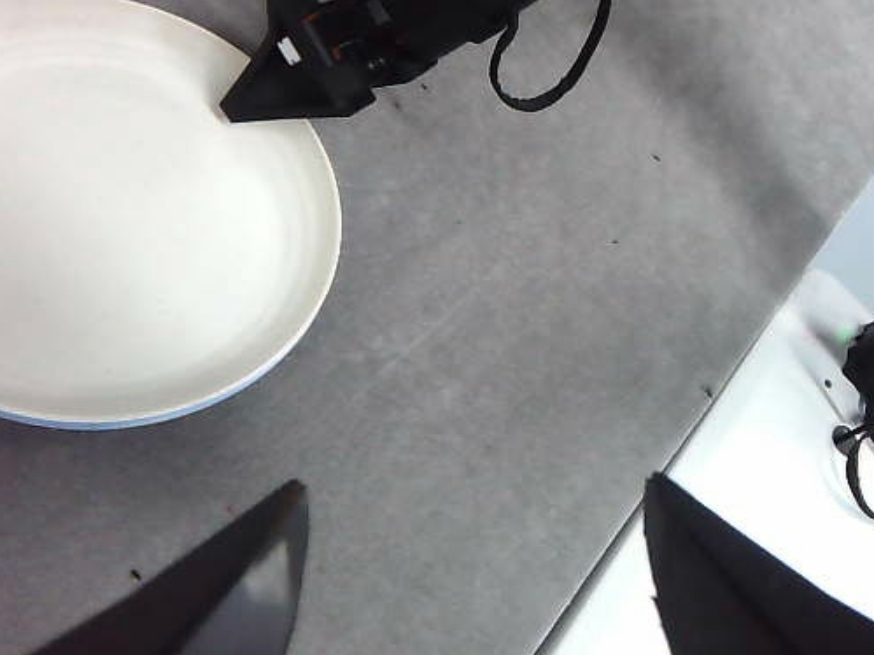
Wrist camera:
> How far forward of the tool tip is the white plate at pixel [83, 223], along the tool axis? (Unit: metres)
0.222 m
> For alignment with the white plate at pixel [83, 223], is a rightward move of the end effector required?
no
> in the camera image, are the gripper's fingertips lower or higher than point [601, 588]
higher
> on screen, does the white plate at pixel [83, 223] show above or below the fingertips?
above
